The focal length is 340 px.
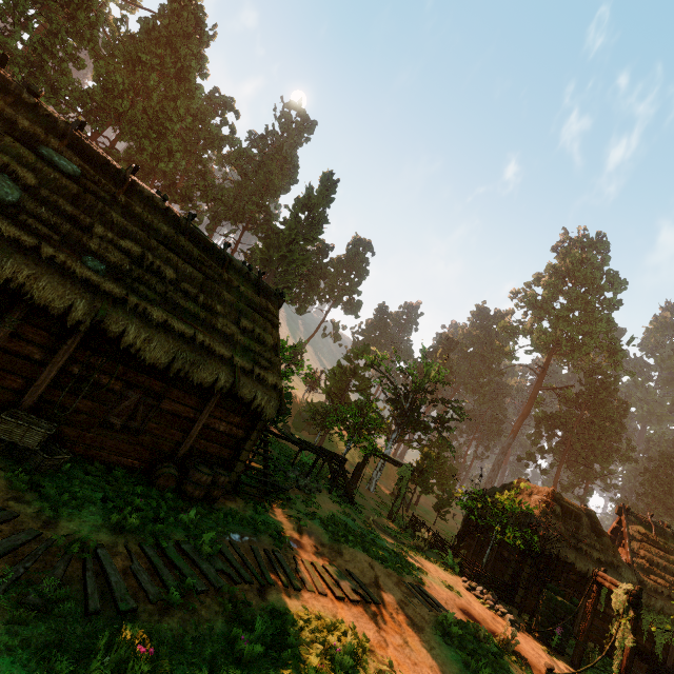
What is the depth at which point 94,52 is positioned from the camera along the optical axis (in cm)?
2838

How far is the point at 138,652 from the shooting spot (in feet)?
13.9

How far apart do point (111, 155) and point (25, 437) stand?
35364 millimetres

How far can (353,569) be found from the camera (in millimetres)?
10609

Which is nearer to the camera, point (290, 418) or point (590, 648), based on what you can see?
point (590, 648)

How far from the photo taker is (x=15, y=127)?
8.71 m

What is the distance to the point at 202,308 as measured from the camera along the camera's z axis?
11.2 metres

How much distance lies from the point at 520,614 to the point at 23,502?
64.5ft

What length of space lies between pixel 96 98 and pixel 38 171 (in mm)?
31387

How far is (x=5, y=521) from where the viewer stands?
5359 mm

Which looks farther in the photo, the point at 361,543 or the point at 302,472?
the point at 302,472

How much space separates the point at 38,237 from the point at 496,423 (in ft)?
234

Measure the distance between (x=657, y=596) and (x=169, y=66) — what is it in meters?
51.0

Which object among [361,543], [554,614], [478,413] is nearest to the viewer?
[361,543]

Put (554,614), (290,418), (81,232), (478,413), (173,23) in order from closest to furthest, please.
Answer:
(81,232) < (554,614) < (173,23) < (290,418) < (478,413)

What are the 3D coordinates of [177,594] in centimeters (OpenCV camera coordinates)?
(-268, 432, 565)

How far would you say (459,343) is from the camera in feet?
219

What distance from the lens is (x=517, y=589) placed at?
16984 mm

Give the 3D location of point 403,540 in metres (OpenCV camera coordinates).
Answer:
(3.72, 11.35, 18.77)

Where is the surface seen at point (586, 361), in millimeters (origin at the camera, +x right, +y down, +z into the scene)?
(42796, 4252, 57906)

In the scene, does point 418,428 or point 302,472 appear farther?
point 418,428

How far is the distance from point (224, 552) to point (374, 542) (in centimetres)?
846

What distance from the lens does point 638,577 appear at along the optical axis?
18734 millimetres
